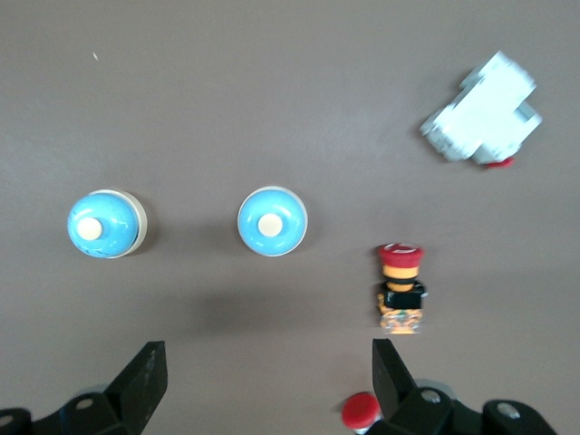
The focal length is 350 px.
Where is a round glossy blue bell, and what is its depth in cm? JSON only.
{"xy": [273, 217], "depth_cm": 29.1}
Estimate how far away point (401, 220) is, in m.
0.33
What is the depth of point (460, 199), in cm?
32.6
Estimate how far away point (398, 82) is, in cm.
31.6
